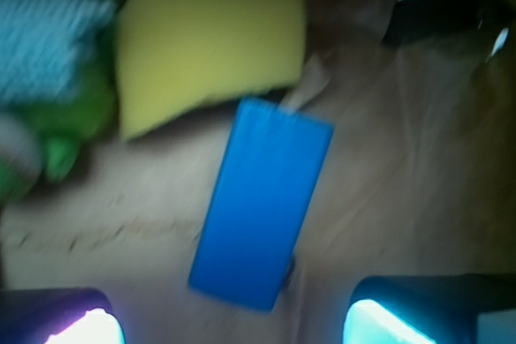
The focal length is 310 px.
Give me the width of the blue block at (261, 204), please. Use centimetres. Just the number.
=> 3.0
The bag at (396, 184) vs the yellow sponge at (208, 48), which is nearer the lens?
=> yellow sponge
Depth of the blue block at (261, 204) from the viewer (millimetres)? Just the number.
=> 97
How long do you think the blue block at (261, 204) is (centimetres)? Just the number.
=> 6.3
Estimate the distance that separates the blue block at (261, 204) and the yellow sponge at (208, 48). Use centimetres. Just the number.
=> 4.8
